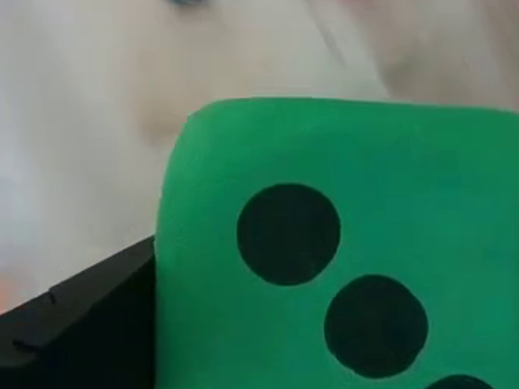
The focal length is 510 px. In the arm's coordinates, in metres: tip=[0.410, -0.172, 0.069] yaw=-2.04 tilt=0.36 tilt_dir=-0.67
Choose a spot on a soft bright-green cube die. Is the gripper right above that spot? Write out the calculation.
Soft bright-green cube die: at (370, 294)
Where the gripper would land: (362, 246)
Gap right in the image ≈ -0.003 m
Gap up in the image ≈ -0.003 m
Image right, in the arm's axes = (cos(yaw), sin(yaw)) = (cos(-2.04), sin(-2.04)) = (-0.452, -0.892)
Image up, in the arm's axes = (-sin(yaw), cos(yaw)) = (0.892, -0.452)
Move = gap right × image right + gap up × image up = -0.003 × (-0.452, -0.892) + (-0.003) × (0.892, -0.452) = (-0.001, 0.004) m
New position = tip + move = (0.410, -0.172) + (-0.001, 0.004) = (0.409, -0.168) m
Distance to move = √((-0.001)² + 0.004²) = 0.004 m
Lined up (within 0.02 m)? 0.004 < 0.02, so yes
